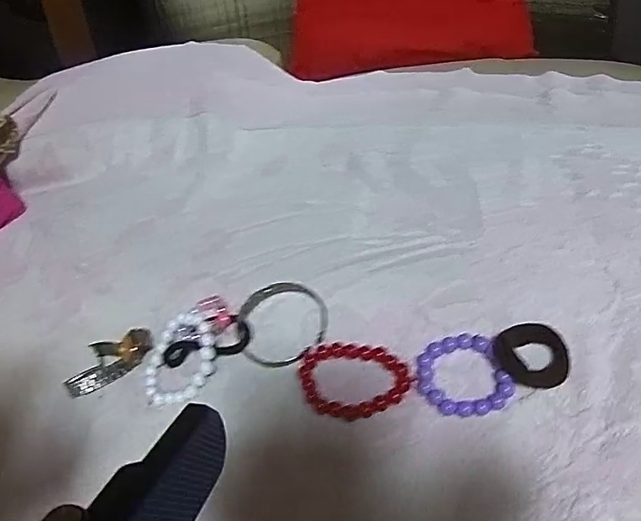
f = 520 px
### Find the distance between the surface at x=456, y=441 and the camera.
~0.258 m

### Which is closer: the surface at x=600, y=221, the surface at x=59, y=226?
The surface at x=600, y=221

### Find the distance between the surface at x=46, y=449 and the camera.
~0.322 m

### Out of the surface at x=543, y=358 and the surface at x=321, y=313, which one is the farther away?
The surface at x=321, y=313

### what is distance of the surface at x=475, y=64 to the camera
~0.712 m

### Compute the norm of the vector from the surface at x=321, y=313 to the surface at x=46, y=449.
~0.231 m

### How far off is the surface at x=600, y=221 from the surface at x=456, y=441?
~0.219 m

